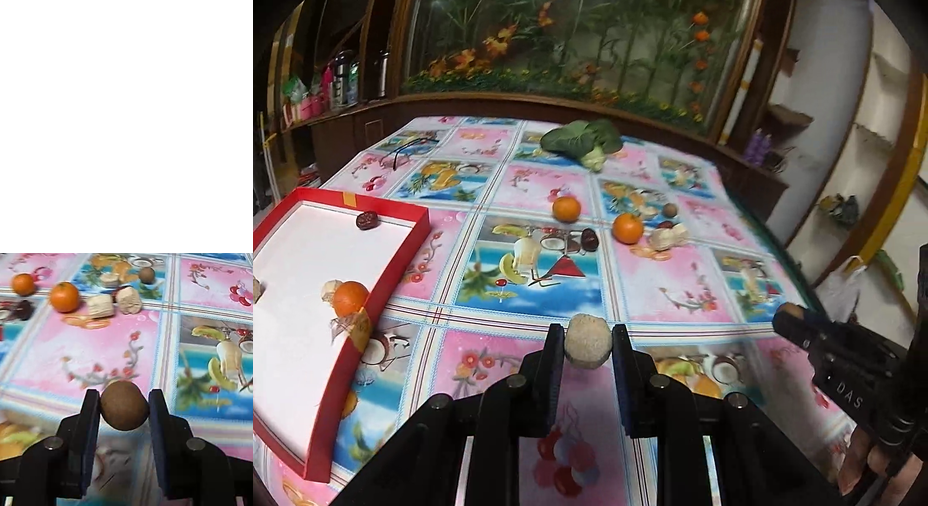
In the comparison between the spot at column 223, row 343 and the smooth brown round fruit at column 125, row 406, the closer to the camera is the smooth brown round fruit at column 125, row 406.
Measured in 3D, the distance from the spot at column 191, row 375 to the smooth brown round fruit at column 125, row 406 is 12.4 cm.
Looking through the camera, the spot at column 49, row 379 is about 21.2 cm away.
When the spot at column 25, row 386 and the spot at column 229, row 344 are compared by distance to the camera, the closer is the spot at column 25, row 386.
Compared with the spot at column 191, row 375, the spot at column 18, row 323 is farther from the lens by 4.0 cm.
The camera depth at the spot at column 95, row 362 is 22.5 cm.
